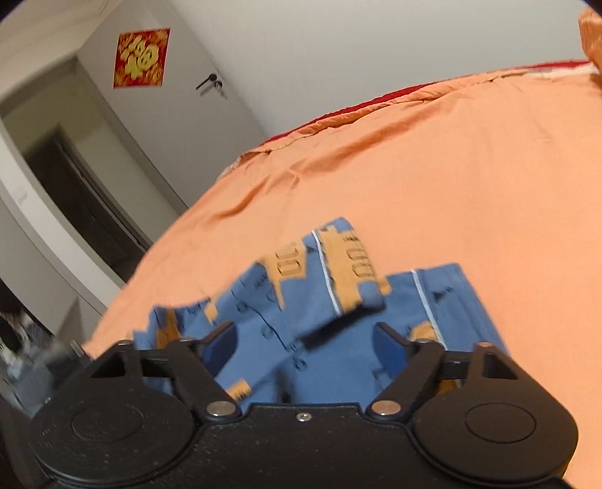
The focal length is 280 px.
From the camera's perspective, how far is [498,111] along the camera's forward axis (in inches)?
11.14

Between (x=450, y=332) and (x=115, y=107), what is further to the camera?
(x=115, y=107)

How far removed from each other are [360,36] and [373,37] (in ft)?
0.236

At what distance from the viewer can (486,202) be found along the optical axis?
19.4cm

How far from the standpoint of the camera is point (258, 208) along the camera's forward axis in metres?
0.429

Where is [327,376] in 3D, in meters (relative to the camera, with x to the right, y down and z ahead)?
(0.013, 0.073, 0.168)

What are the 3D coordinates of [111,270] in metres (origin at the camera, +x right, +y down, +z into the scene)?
(-1.411, 0.069, 1.672)

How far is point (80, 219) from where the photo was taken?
3.035 meters

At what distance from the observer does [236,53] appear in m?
1.470

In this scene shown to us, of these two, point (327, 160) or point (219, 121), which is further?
point (219, 121)

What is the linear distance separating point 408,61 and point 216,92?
4.277ft

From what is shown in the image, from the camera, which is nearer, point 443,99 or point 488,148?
point 488,148

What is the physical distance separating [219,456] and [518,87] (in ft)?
1.872

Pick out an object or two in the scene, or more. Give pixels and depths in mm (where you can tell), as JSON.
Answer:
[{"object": "dark doorway", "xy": [87, 202]}, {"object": "pants", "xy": [320, 300]}, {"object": "bedsheet", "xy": [451, 169], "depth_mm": 250}]

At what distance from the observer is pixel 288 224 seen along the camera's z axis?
1.108 feet

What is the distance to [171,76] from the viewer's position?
1577 mm

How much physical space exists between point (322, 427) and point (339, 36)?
5.640 ft

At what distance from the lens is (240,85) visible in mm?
1671
